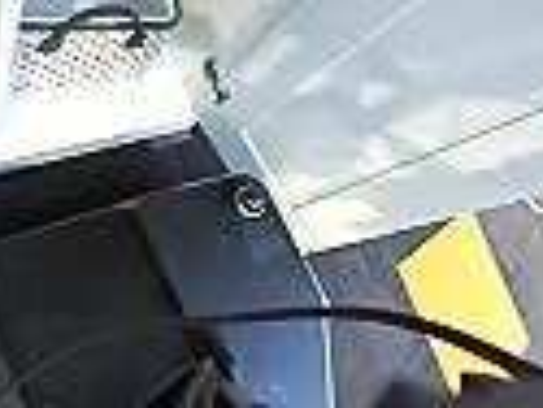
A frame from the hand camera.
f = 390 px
the round silver fitting seen at (x=249, y=201) distance from lens = 63.7 centimetres.
additional distance the spot at pixel (x=262, y=266) beyond the spot at pixel (x=510, y=28) = 17.9 centimetres.
the spot at pixel (x=58, y=171) depth = 74.6 centimetres.
the spot at pixel (x=453, y=301) camera depth = 142.5 centimetres.
camera-to-spot at pixel (x=93, y=358) distance = 46.2 centimetres.
measured distance the spot at pixel (x=58, y=171) to the round silver fitting seen at (x=249, y=201) = 39.6 centimetres.
the spot at pixel (x=362, y=371)-the spot at pixel (x=132, y=340) closer to camera = The spot at pixel (x=132, y=340).
